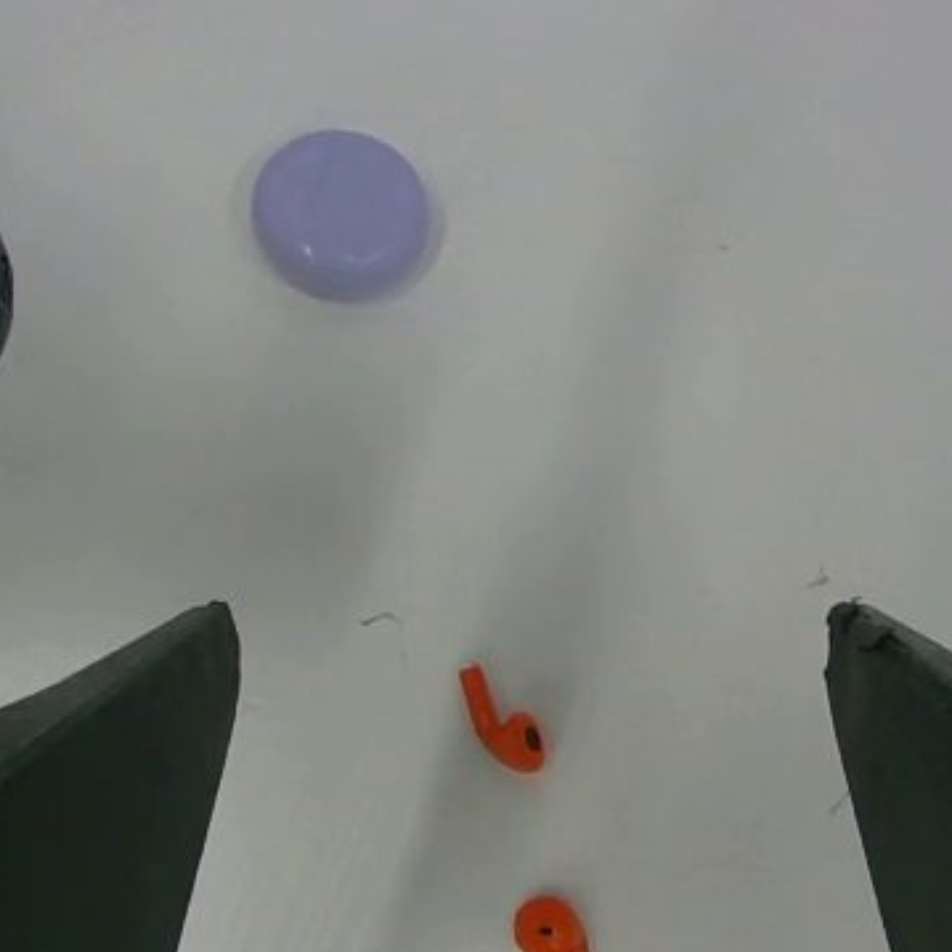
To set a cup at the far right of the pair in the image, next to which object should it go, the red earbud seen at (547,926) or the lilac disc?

The red earbud

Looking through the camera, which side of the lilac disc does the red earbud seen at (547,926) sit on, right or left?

Right

